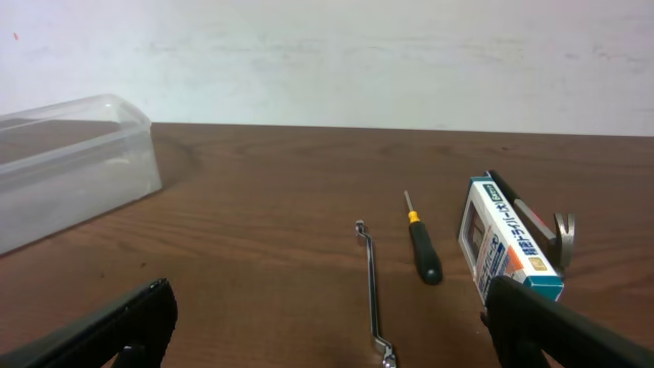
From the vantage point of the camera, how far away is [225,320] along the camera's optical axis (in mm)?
279

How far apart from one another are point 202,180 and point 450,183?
0.34 meters

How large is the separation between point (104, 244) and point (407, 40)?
503 mm

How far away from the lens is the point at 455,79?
54.5 cm

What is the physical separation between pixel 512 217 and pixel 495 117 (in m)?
0.37

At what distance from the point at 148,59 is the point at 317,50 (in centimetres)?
31.3

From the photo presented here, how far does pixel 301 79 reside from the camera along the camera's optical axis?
1.902 ft

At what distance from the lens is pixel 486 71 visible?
532 millimetres

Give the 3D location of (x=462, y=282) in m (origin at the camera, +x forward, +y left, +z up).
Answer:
(0.305, -0.128, -0.093)

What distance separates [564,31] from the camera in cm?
48.8

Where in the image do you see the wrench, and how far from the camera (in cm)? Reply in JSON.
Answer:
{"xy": [373, 297], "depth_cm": 29.1}

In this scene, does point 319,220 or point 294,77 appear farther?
point 294,77

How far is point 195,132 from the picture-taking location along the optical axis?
621 millimetres

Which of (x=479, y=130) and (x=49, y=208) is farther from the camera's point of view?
(x=479, y=130)

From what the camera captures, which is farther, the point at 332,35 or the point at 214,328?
the point at 332,35

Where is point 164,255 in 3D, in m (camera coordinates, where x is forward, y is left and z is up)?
(0.348, 0.169, -0.076)

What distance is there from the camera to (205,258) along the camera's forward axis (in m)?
0.34

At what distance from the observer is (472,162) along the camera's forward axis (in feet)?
1.62
